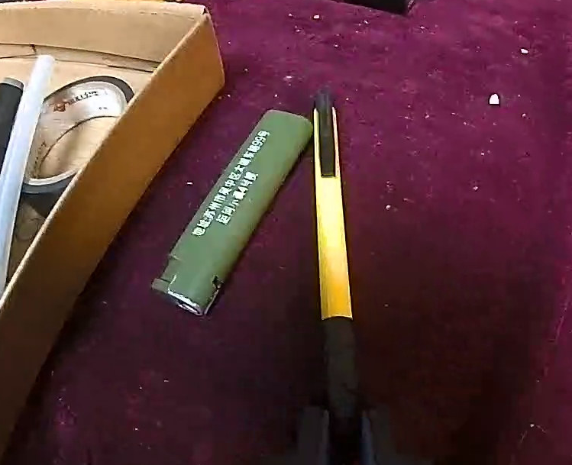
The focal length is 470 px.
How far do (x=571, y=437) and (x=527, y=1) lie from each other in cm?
22.7

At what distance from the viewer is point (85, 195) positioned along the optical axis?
130 mm

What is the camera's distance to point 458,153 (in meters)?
0.164

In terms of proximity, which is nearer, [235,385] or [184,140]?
[235,385]

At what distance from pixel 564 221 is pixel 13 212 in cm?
19.1

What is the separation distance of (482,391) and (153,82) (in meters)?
0.137

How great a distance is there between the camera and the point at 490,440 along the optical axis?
0.369 feet

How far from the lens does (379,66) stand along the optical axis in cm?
19.4

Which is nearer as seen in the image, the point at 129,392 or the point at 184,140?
the point at 129,392

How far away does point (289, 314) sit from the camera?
141 mm

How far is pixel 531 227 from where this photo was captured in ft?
0.474

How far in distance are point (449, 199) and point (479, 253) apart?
2.3cm

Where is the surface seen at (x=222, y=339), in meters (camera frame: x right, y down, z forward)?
(-0.020, 0.032, 0.139)

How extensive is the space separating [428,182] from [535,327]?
0.062m

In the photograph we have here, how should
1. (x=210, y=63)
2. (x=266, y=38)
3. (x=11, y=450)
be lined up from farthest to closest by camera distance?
(x=266, y=38), (x=210, y=63), (x=11, y=450)

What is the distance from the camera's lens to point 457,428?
0.380 ft

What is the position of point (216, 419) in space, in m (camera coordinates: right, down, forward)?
(-0.021, 0.053, 0.127)

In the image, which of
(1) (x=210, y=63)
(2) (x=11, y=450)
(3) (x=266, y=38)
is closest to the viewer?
(2) (x=11, y=450)

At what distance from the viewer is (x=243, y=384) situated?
0.131 metres

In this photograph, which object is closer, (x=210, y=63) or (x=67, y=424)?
(x=67, y=424)

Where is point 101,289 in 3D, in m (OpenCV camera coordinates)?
(-0.065, 0.018, 0.155)

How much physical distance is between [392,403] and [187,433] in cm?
6.0

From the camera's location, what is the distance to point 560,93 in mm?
176
